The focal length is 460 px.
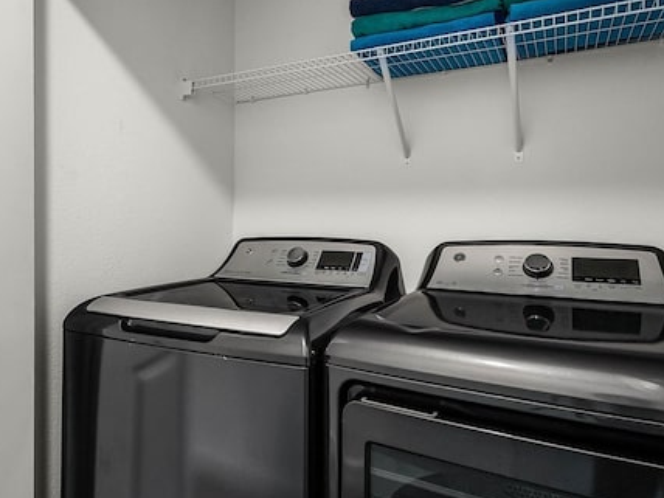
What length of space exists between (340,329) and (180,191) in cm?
92

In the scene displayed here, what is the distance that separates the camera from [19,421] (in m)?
1.03

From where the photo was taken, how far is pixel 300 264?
153cm

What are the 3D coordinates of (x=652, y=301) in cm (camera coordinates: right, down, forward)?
(75, 12, 111)

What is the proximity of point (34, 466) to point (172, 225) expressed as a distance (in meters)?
0.76

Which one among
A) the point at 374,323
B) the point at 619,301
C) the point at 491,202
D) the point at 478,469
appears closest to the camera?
the point at 478,469

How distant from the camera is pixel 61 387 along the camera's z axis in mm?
1222

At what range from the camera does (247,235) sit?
185cm

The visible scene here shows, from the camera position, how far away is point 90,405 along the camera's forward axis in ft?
3.73

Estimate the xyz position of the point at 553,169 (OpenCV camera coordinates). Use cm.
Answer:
(65, -24, 137)

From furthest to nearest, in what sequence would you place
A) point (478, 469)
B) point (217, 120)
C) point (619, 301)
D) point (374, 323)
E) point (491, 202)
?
point (217, 120)
point (491, 202)
point (619, 301)
point (374, 323)
point (478, 469)

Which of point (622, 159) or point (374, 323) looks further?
point (622, 159)

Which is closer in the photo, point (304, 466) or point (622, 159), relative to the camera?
point (304, 466)

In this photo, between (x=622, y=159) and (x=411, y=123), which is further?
(x=411, y=123)

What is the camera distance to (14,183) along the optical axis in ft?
3.24

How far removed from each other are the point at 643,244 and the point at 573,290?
274 millimetres

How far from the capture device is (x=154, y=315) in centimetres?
108

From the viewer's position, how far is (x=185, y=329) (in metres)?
1.04

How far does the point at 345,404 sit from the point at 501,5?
3.48 feet

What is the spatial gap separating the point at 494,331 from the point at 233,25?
5.24ft

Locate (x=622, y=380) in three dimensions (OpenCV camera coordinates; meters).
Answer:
(0.42, 0.19, 0.69)

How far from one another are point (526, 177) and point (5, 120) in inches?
53.4

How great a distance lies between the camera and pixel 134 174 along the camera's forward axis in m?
1.41
